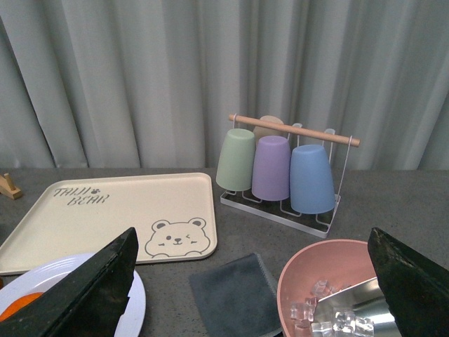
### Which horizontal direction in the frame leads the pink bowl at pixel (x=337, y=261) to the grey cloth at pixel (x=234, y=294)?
left

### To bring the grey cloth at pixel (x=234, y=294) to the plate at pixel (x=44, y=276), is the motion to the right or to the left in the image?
left

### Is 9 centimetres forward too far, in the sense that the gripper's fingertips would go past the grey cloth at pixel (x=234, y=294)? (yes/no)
no

